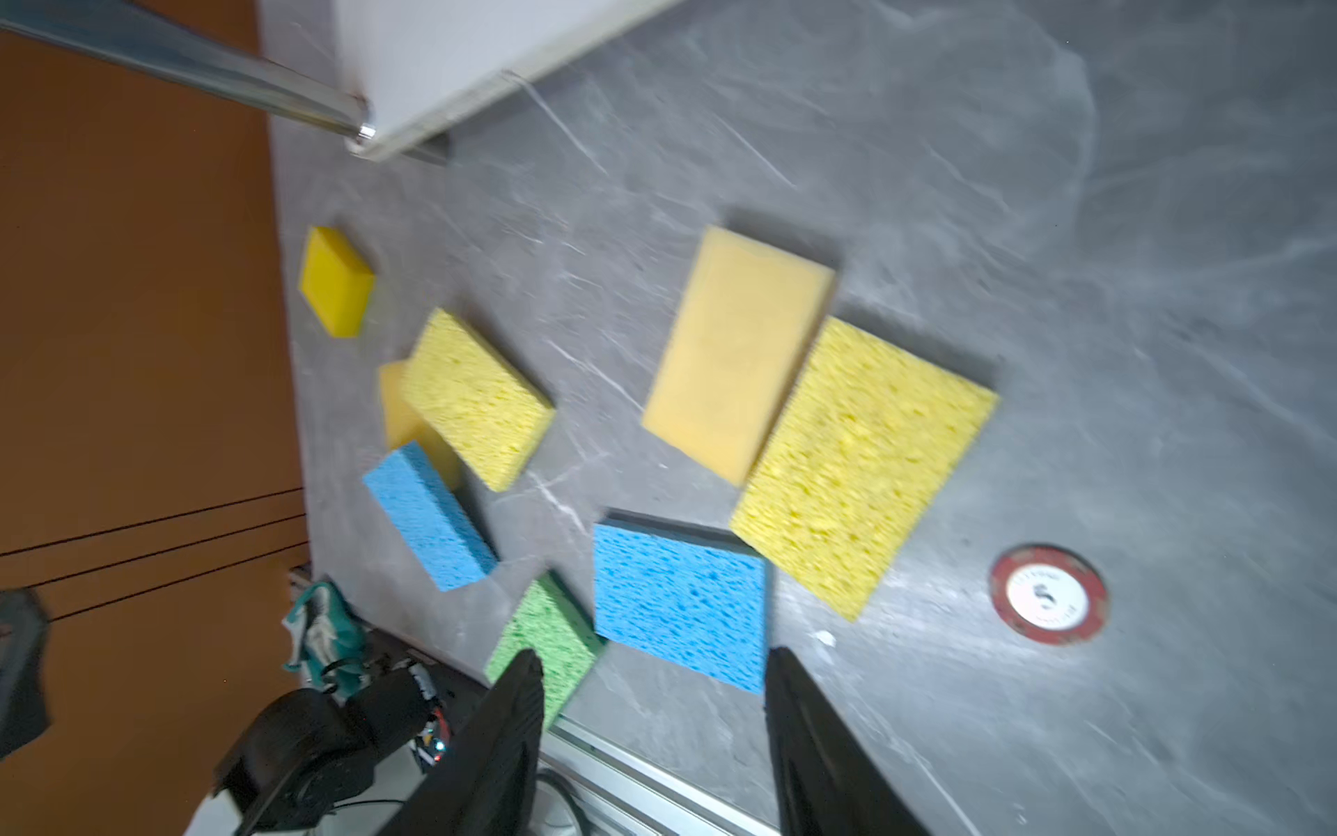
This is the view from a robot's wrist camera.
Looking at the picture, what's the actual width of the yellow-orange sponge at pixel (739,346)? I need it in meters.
0.073 meters
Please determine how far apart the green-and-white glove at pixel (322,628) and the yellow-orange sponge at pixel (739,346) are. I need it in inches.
24.1 inches
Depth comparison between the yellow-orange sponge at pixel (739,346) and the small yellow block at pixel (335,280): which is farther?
the small yellow block
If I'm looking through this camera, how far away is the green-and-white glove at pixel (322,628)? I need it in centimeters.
56.2 centimeters
